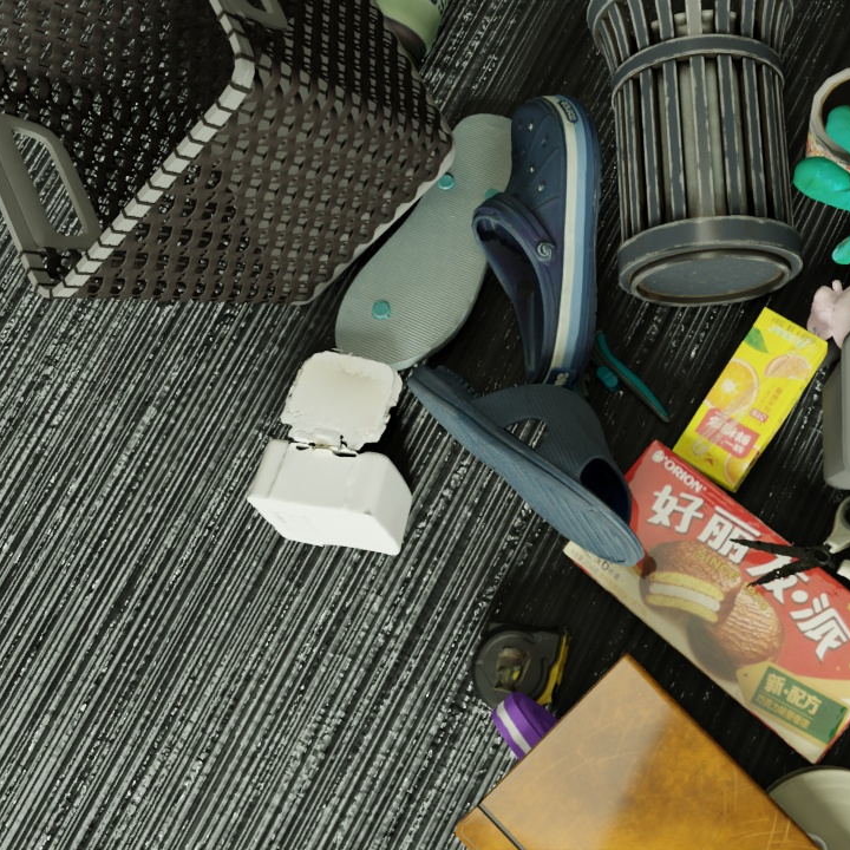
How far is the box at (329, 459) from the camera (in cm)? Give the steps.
Endpoints: (329, 351), (329, 545)
Real size: about 15.3 cm
Apparent size = 545 - 351 = 194 px
Focal length: about 1080 px
Distance from the camera = focal length * real size / apparent size = 1080 * 15.3 / 194 = 85.2 cm
